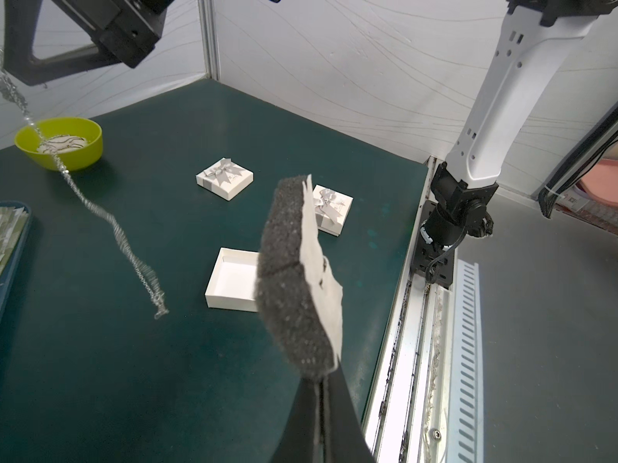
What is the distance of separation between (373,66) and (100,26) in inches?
25.05

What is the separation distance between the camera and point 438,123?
647 millimetres

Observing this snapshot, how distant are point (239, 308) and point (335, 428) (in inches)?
12.08

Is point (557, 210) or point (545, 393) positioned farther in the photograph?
point (557, 210)

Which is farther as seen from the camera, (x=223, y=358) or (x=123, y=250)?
(x=123, y=250)

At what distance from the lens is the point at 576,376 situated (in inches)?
14.09

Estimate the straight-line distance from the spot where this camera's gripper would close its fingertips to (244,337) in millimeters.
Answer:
265

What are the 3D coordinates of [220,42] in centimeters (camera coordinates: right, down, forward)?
(-27.0, -54.4, 79.2)

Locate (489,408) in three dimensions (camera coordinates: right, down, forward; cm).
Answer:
(22.4, 20.5, 31.8)

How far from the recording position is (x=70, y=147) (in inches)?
18.01

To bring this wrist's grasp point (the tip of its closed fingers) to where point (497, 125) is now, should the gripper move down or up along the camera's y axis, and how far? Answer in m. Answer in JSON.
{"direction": "up", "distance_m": 0.171}

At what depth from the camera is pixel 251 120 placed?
0.687m

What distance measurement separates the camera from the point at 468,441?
0.294m

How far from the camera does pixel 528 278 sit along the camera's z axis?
0.465 metres

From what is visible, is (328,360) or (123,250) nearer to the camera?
(328,360)

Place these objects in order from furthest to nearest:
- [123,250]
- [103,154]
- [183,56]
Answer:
[183,56] → [103,154] → [123,250]

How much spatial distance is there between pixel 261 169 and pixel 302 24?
398 millimetres

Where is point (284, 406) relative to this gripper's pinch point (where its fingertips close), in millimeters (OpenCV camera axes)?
(-31, 134, 198)

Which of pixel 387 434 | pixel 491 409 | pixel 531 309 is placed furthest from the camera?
pixel 531 309

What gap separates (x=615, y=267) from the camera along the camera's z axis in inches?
20.26

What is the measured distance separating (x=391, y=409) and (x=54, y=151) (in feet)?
2.041

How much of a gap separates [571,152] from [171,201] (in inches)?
33.18

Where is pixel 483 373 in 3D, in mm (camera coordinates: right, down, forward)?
(236, 179, 344)

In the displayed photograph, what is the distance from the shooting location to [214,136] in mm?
616

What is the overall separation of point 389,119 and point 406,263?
424mm

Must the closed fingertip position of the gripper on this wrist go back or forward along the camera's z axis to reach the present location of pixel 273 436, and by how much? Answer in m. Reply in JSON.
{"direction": "forward", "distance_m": 0.180}

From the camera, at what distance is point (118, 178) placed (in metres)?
0.482
